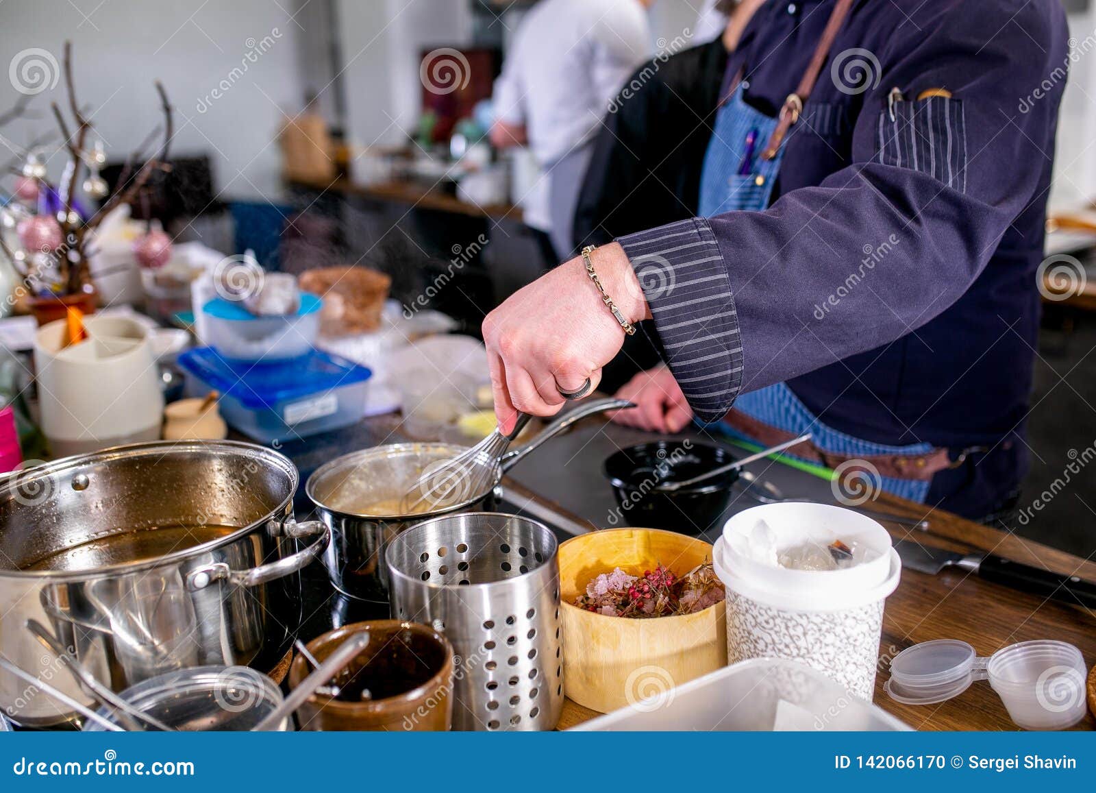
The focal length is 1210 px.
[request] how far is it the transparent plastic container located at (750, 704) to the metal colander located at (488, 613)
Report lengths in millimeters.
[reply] 178 millimeters
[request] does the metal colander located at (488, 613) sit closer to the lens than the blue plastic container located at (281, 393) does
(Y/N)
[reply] Y
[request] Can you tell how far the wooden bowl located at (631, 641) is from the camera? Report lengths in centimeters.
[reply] 81.7 centimeters
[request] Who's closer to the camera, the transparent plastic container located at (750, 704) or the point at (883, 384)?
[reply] The transparent plastic container located at (750, 704)
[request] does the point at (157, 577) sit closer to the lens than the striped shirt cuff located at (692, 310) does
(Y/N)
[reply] Y
